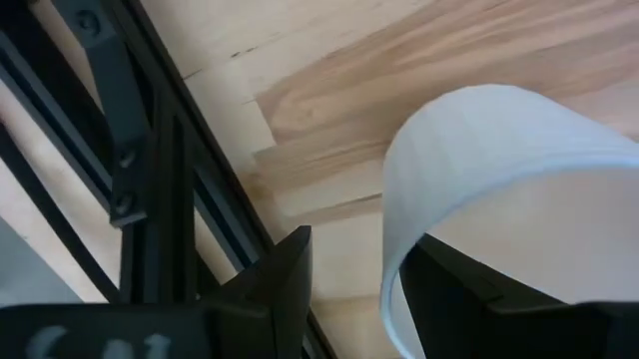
Measured at the fingertips, my distance to the black frame rail at column 147, row 129 is 102 millimetres.
